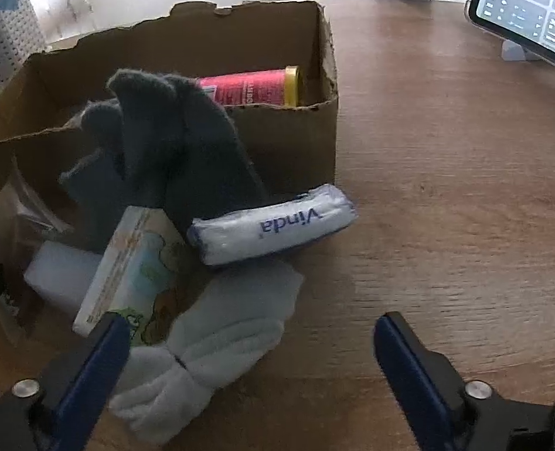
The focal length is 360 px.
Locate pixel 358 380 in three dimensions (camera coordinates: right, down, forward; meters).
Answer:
(0.035, 0.066, 0.143)

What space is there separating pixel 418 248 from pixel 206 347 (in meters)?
0.117

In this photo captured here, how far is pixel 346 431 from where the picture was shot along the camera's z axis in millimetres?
130

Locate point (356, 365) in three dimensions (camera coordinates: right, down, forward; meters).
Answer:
(0.035, 0.061, 0.147)

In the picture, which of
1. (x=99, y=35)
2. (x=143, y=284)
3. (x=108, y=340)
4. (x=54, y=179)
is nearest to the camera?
(x=108, y=340)

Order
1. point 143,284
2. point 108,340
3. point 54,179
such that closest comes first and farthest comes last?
1. point 108,340
2. point 143,284
3. point 54,179

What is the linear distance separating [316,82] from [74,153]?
175mm

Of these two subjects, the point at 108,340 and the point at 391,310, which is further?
the point at 391,310

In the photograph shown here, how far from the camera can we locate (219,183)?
6.27 inches

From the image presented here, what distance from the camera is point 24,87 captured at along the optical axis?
237mm

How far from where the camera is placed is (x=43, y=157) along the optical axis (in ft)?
0.595

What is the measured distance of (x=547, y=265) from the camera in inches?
6.24

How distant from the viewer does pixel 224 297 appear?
12.6 cm

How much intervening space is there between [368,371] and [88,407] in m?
0.114

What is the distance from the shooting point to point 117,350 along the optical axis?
9.3cm

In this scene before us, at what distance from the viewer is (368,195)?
0.199 meters

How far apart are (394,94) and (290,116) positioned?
13.9 cm

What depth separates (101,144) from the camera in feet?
0.498

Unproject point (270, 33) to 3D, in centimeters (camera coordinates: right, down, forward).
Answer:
(-0.3, -13.6, 23.1)

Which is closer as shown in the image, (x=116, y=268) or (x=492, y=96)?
(x=116, y=268)

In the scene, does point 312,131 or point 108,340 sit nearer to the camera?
point 108,340

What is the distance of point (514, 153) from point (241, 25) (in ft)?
0.691

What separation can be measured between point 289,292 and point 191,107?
84mm
